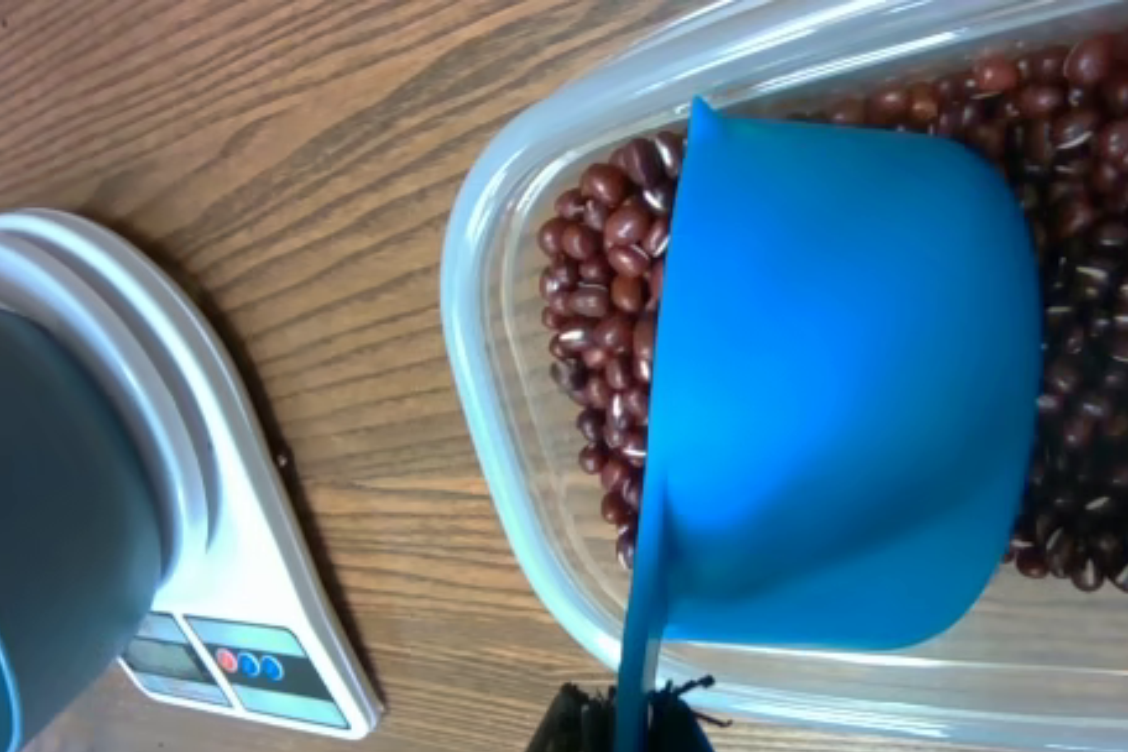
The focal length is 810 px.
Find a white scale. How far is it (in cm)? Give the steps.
Location: (238, 654)
Endpoints: (20, 210), (286, 726)
Size in the image = √((286 - 20)² + (726 - 210)²) = 581 px
True size ≈ 21.9 cm
Depth = focal length · true size / size in the image = 810 · 21.9 / 581 = 30.5 cm
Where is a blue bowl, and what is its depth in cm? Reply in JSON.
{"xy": [8, 520], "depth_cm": 21.0}
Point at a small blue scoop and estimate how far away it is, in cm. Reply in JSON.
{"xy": [849, 342], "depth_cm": 9.8}
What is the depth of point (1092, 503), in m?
0.138
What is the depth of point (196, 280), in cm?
27.6
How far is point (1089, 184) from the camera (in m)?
0.125
